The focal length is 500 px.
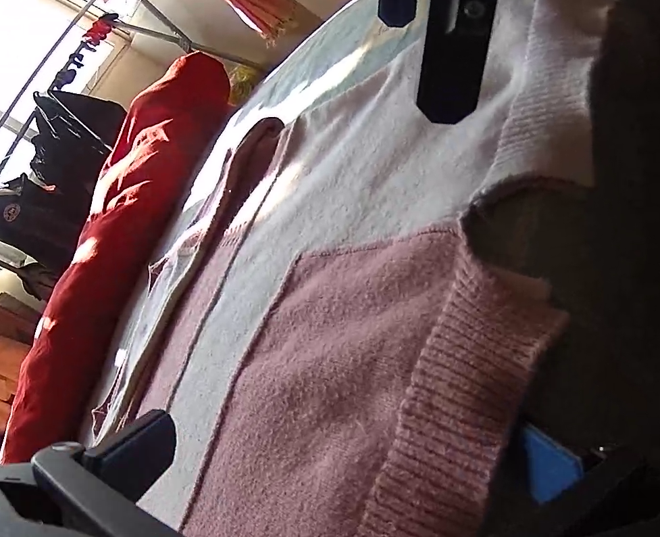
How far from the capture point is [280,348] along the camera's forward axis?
0.774ft

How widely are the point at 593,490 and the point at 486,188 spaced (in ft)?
0.402

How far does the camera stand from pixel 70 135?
198.1cm

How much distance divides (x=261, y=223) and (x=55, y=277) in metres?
1.858

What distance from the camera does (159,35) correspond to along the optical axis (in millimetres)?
2321

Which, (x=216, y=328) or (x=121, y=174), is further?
(x=121, y=174)

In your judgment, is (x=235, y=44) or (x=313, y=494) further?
(x=235, y=44)

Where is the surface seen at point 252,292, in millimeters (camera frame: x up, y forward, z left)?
(-14, 300, 47)

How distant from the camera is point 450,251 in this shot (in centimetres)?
17.3

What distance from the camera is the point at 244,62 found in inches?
93.62

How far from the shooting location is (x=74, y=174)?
2.117m

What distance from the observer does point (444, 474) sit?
0.445 ft

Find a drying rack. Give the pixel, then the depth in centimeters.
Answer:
(33,77), 176.3 centimeters

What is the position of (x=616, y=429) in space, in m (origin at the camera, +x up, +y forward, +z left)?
(-0.044, 0.120, -0.081)

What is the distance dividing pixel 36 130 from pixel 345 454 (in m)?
2.763

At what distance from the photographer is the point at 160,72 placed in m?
2.675

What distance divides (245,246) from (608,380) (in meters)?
0.273

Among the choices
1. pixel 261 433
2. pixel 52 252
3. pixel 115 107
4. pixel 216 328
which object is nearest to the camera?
pixel 261 433
